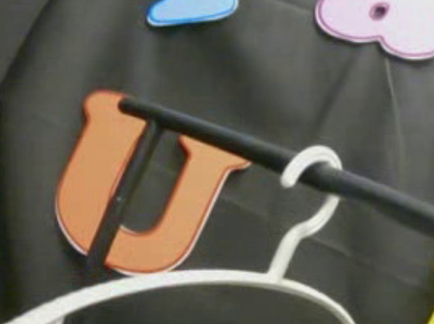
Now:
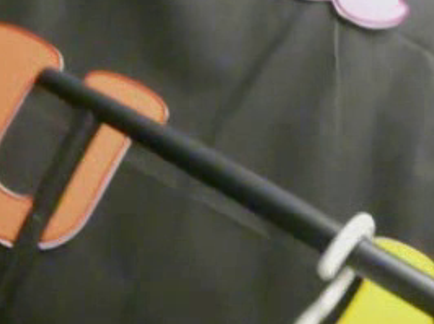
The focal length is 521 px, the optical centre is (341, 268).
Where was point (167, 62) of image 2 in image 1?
[248, 112]
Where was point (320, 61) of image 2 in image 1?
[378, 96]
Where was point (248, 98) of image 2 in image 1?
[321, 136]
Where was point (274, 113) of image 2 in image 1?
[345, 147]
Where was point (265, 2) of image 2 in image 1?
[322, 51]
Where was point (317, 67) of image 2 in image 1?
[376, 102]
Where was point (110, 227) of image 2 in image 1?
[212, 255]
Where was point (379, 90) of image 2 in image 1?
out of view
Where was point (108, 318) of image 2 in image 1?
out of view
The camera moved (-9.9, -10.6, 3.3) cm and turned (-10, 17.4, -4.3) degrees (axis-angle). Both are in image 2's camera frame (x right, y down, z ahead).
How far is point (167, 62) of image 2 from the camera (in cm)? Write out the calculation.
Same point in image 1: (248, 112)
Lens distortion: too large to triangulate
Estimated depth ≈ 55.7 cm
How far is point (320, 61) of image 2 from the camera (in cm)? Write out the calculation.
Same point in image 1: (378, 96)
Lens distortion: too large to triangulate
Estimated depth ≈ 60.4 cm
